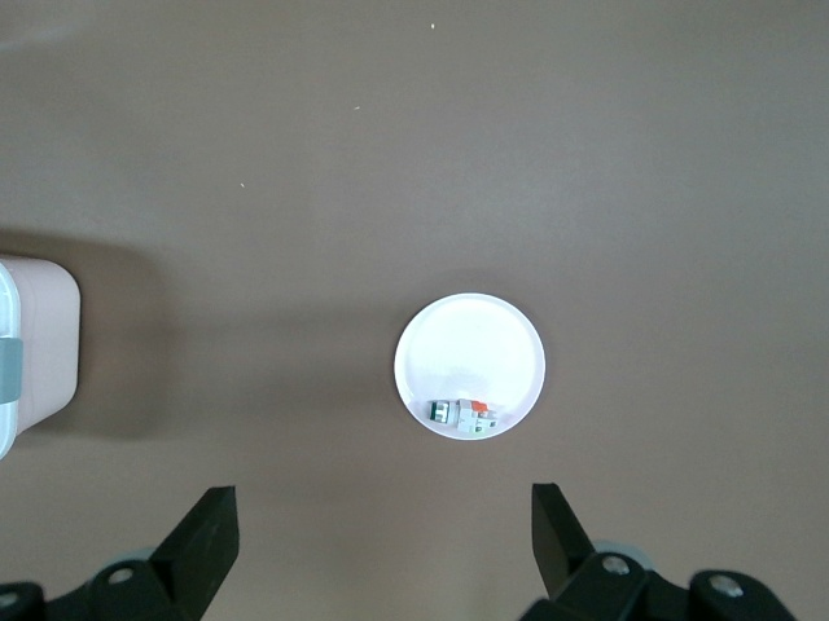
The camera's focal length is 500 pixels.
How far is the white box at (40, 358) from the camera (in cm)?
57.8
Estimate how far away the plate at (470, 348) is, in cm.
61.7
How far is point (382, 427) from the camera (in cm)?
64.6
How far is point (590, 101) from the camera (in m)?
0.59
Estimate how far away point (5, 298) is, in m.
0.48
